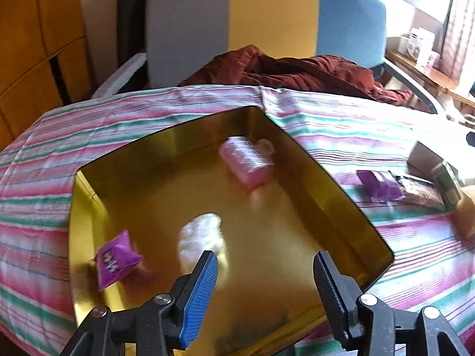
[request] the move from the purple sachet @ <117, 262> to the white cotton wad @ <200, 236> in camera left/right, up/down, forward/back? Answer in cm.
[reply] right by 8.1 centimeters / up by 2.6 centimeters / forward by 1.8 centimeters
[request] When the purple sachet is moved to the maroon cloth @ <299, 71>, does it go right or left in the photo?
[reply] right
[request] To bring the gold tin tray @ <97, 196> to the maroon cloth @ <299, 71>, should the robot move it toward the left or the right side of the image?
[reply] right
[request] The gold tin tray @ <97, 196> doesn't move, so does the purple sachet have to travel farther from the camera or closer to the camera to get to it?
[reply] farther
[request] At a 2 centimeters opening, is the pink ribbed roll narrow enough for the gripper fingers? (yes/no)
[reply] no
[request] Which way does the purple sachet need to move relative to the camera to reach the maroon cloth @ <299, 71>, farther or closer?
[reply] farther
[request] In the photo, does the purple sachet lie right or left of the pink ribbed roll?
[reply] left
